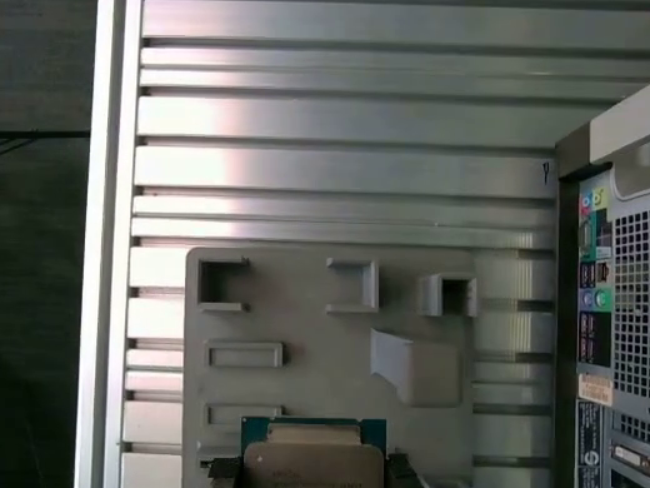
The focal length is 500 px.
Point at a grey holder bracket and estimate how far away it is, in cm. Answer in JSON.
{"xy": [444, 293], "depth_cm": 36.6}
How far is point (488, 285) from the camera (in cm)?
38.2
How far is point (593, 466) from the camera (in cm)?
35.6
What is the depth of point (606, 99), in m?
0.384
